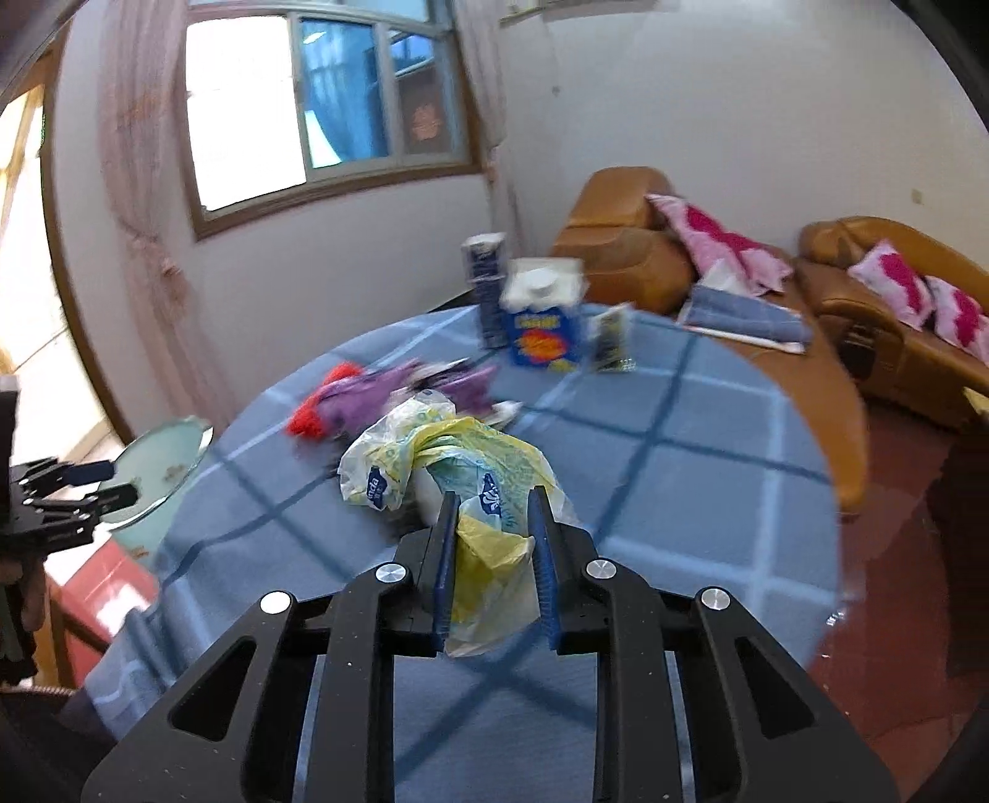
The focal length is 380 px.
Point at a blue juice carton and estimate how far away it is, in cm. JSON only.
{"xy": [544, 291], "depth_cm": 35.7}
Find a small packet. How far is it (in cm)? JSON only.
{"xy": [609, 327], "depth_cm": 42.7}
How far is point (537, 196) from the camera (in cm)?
236.0
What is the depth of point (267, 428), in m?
0.353
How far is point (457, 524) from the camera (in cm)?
10.1
